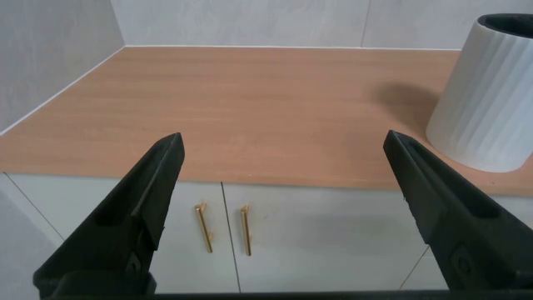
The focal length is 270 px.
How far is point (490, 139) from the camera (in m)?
0.393
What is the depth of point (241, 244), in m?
0.591
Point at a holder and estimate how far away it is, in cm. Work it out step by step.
Location: (487, 92)
Endpoints: (479, 17), (479, 169)
Apparent span = 169 - 17 = 152 px
Actual span ≈ 22.3 cm
Distance = focal length · actual span / apparent span = 270 · 22.3 / 152 = 39.6 cm
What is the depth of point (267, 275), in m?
0.704
